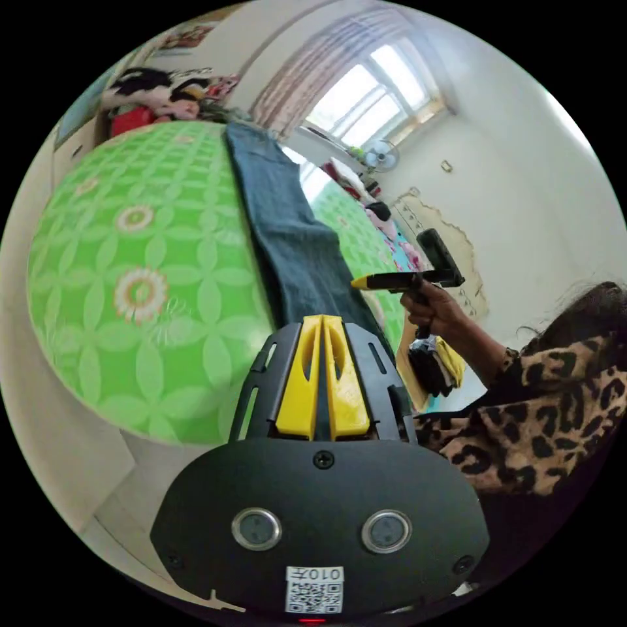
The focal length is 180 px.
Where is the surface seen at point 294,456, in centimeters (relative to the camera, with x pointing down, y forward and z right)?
(4.2, 4.8, -0.6)

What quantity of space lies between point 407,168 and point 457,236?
1576 millimetres

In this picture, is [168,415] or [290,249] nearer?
[168,415]

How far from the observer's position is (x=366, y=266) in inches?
21.77

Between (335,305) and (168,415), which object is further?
(335,305)

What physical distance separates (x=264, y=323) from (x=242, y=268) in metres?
0.098

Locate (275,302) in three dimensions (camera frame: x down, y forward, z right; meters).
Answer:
(-0.029, 0.288, -0.065)

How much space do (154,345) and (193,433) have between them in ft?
0.349

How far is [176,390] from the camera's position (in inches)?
6.16

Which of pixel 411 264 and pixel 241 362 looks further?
pixel 411 264

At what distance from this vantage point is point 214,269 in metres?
0.242

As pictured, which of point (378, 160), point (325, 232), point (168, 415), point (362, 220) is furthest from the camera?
point (378, 160)

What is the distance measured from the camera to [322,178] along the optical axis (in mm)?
743

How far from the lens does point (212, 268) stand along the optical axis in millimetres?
240

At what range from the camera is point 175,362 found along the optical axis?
6.60 inches

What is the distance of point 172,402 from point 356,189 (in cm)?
184.3

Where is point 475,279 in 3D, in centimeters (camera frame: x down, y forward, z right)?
(-67.8, 227.7, 262.4)

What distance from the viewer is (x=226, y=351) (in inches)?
8.30

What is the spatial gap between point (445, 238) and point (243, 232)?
10.958 feet

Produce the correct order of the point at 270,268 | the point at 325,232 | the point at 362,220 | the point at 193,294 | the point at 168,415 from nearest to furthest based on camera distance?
the point at 168,415 < the point at 193,294 < the point at 270,268 < the point at 325,232 < the point at 362,220

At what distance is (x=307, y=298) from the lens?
0.319 metres

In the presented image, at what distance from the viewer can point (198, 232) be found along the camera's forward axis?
0.246 meters

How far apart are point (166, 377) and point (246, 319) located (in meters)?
0.130
